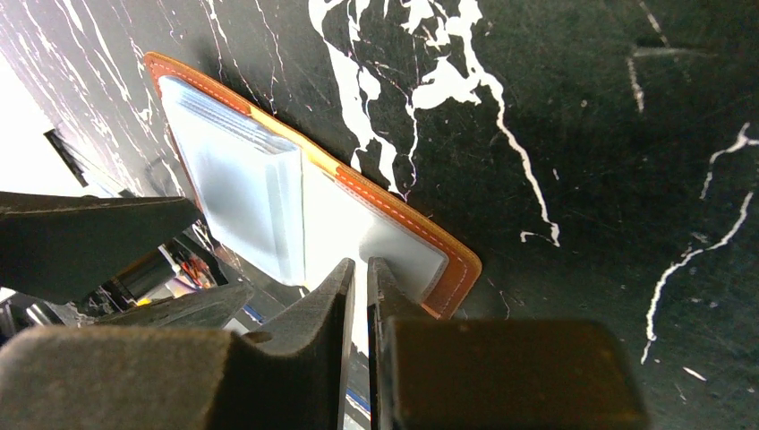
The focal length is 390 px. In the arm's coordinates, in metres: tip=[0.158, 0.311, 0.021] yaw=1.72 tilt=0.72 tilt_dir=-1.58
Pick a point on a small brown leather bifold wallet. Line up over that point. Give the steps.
Small brown leather bifold wallet: at (299, 214)
Going straight down, the gripper lands at: (368, 257)
Error right in the picture: about -0.035 m
Error up in the picture: about 0.003 m
Picture right, in the arm's axes = (cos(yaw), sin(yaw)) = (cos(1.72), sin(1.72)) = (-0.149, 0.989)
Picture up, in the arm's axes = (-sin(yaw), cos(yaw)) = (-0.989, -0.149)
Move = error right * picture right + error up * picture up = -0.035 * (-0.149, 0.989) + 0.003 * (-0.989, -0.149) = (0.002, -0.035) m
Goal = tip + move = (0.158, 0.311) + (0.002, -0.035) = (0.160, 0.276) m
Length of the move = sqrt(0.002^2 + (-0.035)^2) = 0.035 m
Lined up before moving (within 0.02 m)? 0.035 >= 0.02, so no
